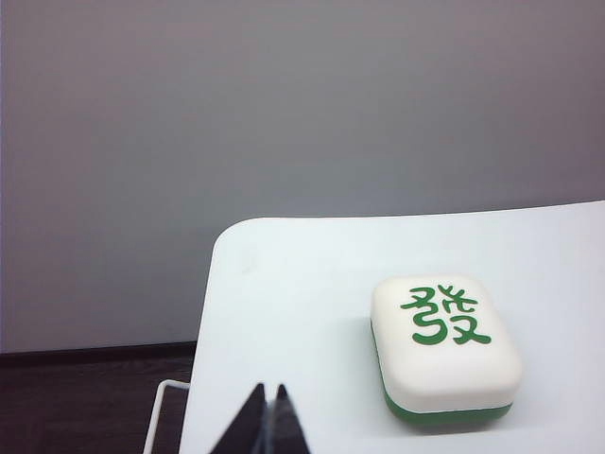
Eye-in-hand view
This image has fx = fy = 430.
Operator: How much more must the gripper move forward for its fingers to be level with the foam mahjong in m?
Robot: approximately 0.13 m
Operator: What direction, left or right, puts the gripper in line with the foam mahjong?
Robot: right
